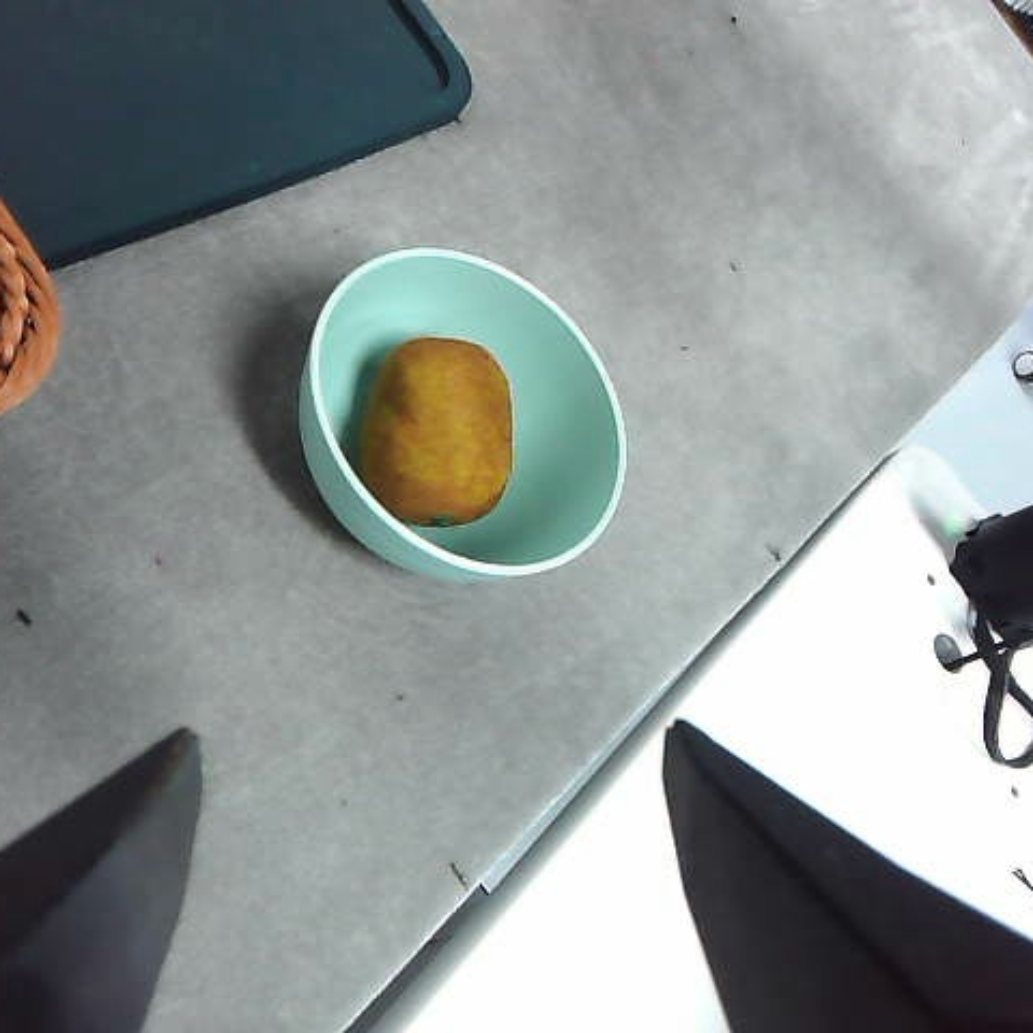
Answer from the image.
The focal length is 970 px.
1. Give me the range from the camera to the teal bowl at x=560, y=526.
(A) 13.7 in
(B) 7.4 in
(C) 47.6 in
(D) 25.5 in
A
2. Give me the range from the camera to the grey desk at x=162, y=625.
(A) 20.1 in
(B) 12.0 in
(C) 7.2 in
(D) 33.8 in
B
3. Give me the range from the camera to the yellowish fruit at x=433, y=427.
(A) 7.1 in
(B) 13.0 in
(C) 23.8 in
B
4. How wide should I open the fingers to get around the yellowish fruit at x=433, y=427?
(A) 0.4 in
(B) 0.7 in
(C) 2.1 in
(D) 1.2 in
C
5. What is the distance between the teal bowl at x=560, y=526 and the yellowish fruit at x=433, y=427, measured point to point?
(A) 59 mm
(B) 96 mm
A
